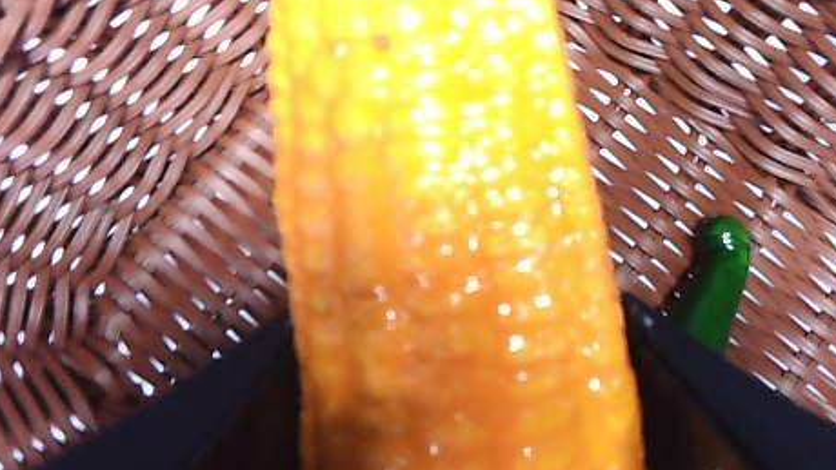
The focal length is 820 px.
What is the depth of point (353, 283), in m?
0.101
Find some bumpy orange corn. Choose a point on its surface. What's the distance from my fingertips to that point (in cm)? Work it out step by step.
Where the fingertips would meet: pixel (467, 323), depth ≈ 13.3 cm
Bumpy orange corn: pixel (473, 418), depth ≈ 10.0 cm
Ahead = object depth - fingertip depth = 10.0 - 13.3 = -3.3 cm
Right of the fingertips ≈ 0.1 cm
Down from the fingertips ≈ 0.5 cm
Total distance = √(ahead² + right² + down²) = √((-3.3)² + 0.1² + 0.5²) = 3.3 cm
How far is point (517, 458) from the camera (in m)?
0.101
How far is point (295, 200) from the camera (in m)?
0.105
